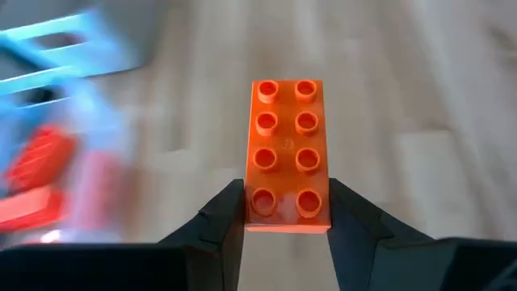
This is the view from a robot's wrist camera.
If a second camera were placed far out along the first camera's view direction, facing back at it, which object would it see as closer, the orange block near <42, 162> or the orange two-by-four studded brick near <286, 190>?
the orange block
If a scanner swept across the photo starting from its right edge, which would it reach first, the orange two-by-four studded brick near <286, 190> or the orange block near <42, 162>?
the orange two-by-four studded brick
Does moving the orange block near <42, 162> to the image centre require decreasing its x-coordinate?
no
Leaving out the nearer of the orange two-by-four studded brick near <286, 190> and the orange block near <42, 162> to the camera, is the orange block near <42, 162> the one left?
yes
